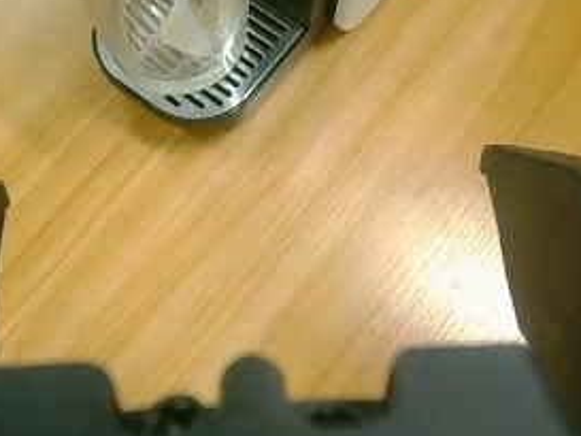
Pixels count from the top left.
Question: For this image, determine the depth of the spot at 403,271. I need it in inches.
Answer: Estimated at 11.5 inches.

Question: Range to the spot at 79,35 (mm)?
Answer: About 315 millimeters.

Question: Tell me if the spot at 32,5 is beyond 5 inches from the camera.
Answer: Yes.

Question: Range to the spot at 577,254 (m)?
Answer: The depth is 0.097 meters.

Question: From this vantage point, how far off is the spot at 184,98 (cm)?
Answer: Close to 27.9 centimeters.

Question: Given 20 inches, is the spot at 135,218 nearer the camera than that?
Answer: Yes.

